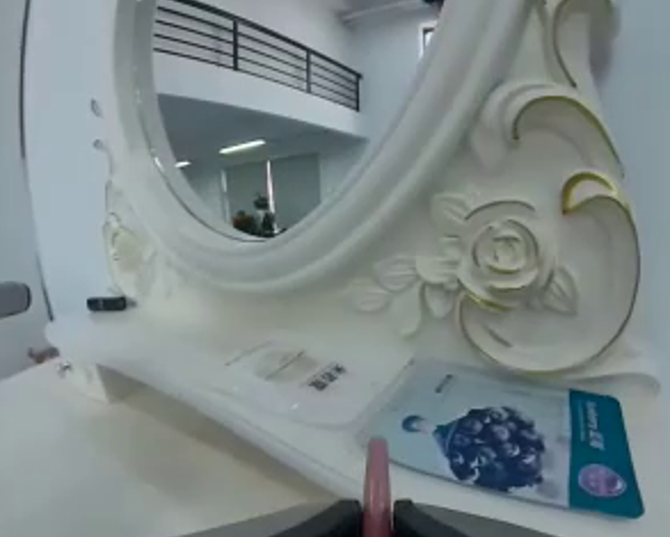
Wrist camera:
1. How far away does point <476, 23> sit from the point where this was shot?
18.0 centimeters.
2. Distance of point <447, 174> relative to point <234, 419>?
21.1 centimeters.
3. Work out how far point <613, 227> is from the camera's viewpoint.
16.2 centimeters.
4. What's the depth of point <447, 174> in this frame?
21.5 centimeters.
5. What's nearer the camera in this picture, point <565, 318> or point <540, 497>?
Point <540, 497>.
